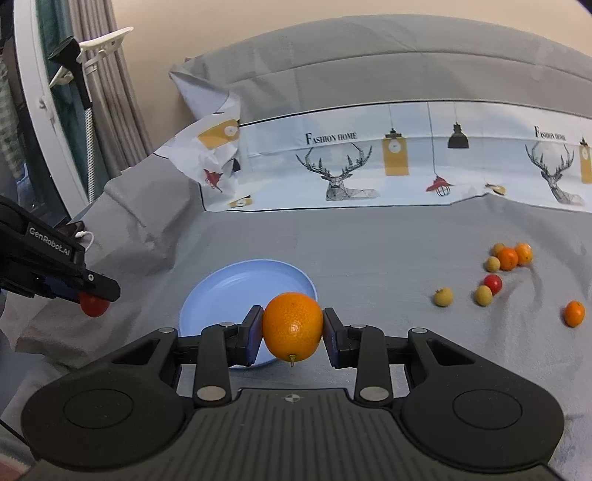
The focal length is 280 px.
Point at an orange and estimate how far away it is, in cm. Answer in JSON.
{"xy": [292, 318], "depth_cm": 12.1}
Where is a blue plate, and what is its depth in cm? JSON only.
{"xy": [225, 296], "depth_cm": 40.8}
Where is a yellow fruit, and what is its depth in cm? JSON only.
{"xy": [443, 296], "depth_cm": 32.5}
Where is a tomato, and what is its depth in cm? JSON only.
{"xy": [93, 306], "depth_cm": 18.2}
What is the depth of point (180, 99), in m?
0.851
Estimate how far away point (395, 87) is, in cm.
53.3
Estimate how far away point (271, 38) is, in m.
0.554
